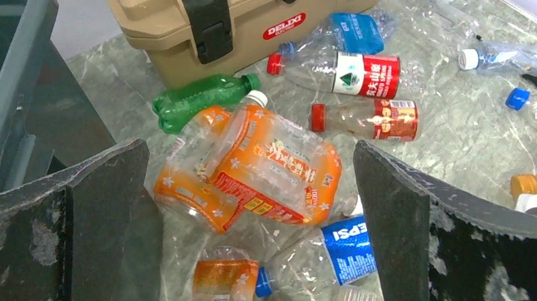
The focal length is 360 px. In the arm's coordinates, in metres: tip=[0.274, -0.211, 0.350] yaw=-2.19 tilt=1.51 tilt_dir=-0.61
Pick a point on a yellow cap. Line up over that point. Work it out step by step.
Yellow cap: pixel (523, 182)
Going straight down, the gripper lands at: (264, 280)
Error right in the image ~ 0.319 m
Error up in the image ~ 0.109 m
Image right, in the arm's axes = (cos(yaw), sin(yaw)) = (cos(-2.19), sin(-2.19)) = (-0.580, -0.814)
Image up, in the arm's axes = (-sin(yaw), cos(yaw)) = (0.814, -0.580)
Move = error right * image right + error up * image up = 0.319 * (-0.580, -0.814) + 0.109 * (0.814, -0.580) = (-0.096, -0.323) m
New position = tip + move = (0.274, -0.211) + (-0.096, -0.323) = (0.178, -0.534) m
Length of the move = sqrt((-0.096)**2 + (-0.323)**2) = 0.337 m
Lined up before moving (within 0.02 m)? 0.337 >= 0.02, so no
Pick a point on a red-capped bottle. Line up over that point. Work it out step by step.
Red-capped bottle: pixel (378, 118)
Going straight down, the gripper lands at: (264, 280)
Error right in the image ~ 0.151 m
Error up in the image ~ 0.193 m
Image right, in the arm's axes = (cos(yaw), sin(yaw)) = (cos(-2.19), sin(-2.19)) = (-0.580, -0.814)
Image up, in the arm's axes = (-sin(yaw), cos(yaw)) = (0.814, -0.580)
Move = error right * image right + error up * image up = 0.151 * (-0.580, -0.814) + 0.193 * (0.814, -0.580) = (0.070, -0.235) m
New position = tip + move = (0.274, -0.211) + (0.070, -0.235) = (0.344, -0.446) m
Length of the move = sqrt(0.070**2 + (-0.235)**2) = 0.245 m
Lined up before moving (within 0.02 m)? 0.245 >= 0.02, so no
